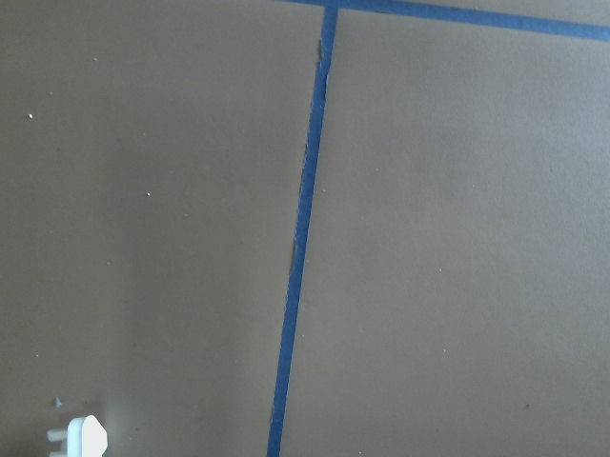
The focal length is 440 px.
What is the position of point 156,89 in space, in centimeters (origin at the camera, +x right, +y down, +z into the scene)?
(-11.1, -10.2, 32.6)

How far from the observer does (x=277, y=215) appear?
0.334 m

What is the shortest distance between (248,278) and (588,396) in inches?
11.05

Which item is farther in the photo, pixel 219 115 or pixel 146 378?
pixel 146 378

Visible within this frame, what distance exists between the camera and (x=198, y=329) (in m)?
0.344

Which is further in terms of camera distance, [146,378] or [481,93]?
[146,378]

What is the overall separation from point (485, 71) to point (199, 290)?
0.880 ft

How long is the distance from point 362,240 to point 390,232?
2.2cm

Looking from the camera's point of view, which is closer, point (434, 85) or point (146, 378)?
point (434, 85)

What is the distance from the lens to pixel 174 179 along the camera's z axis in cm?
33.3

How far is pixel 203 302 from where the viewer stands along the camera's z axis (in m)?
0.342

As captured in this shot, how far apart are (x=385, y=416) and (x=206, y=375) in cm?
14.5

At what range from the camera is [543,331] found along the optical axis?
0.338m

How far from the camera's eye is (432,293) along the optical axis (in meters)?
0.337

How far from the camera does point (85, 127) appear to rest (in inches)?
13.00

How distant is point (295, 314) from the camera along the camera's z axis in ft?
1.120

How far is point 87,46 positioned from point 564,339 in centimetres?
42.2

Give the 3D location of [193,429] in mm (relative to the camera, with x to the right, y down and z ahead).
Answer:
(-90, 162, 352)

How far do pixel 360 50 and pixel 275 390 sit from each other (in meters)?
0.267

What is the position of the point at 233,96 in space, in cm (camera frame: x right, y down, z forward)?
(-5.3, -9.6, 32.6)

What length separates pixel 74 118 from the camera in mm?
330
